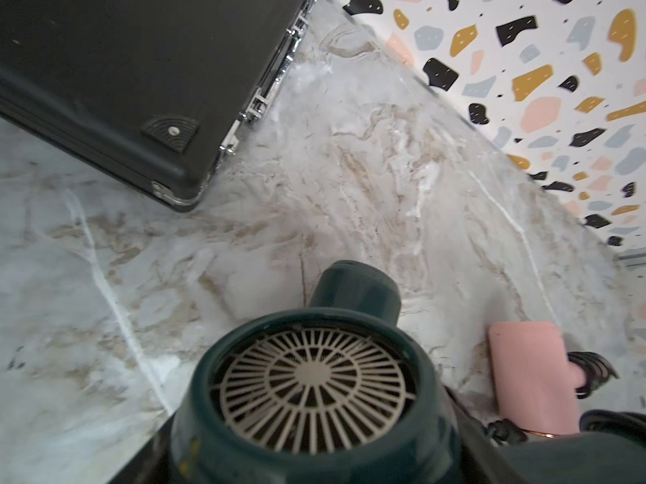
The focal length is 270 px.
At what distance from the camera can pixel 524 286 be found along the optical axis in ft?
1.41

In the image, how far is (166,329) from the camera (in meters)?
0.20

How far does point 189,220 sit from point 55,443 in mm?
155

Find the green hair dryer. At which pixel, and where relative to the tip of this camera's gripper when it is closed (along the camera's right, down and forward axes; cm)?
[311, 389], offset (-0.1, -1.5, -1.9)

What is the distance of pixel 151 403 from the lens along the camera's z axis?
0.18 metres

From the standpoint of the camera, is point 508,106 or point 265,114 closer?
point 265,114

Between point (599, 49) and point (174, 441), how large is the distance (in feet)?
1.79

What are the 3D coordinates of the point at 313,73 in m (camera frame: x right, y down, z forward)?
(-0.012, -0.180, 0.317)

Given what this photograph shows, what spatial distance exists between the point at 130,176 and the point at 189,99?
0.06 m

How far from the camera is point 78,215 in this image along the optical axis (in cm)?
18.7

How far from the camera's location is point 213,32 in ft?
0.65

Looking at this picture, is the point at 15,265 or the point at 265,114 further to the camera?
the point at 265,114

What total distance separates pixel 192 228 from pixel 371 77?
291mm

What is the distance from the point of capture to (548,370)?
294mm

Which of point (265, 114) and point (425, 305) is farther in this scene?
point (425, 305)

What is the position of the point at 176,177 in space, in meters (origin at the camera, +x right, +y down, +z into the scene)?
(-0.092, -0.037, 0.169)

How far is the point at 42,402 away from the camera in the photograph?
15.8cm

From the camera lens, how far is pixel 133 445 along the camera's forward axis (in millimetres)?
173
